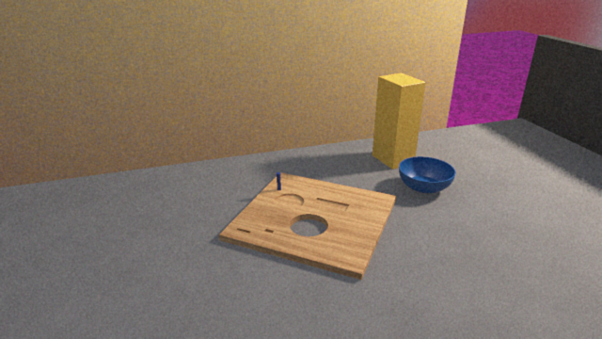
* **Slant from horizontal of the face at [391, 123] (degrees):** 90
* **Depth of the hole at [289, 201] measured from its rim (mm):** 3
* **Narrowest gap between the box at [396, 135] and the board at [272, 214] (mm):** 97
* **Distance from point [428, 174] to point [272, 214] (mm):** 270
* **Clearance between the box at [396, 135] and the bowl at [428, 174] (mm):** 28
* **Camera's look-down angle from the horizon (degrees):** 28
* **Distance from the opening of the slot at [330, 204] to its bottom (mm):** 3
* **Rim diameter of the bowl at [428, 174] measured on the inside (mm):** 81
